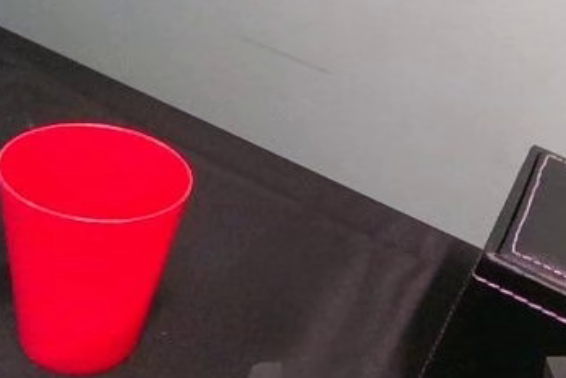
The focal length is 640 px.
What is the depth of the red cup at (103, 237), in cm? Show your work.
Real span: about 9.3 cm
Edges: (88, 124), (121, 359)
Span in the image = sqrt((121 - 88)^2 + (359 - 124)^2) = 237 px
Depth = focal length * real span / span in the image = 640 * 9.3 / 237 = 25.1 cm
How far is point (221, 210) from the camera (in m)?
0.368
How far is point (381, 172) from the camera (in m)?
0.755
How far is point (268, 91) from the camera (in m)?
0.757
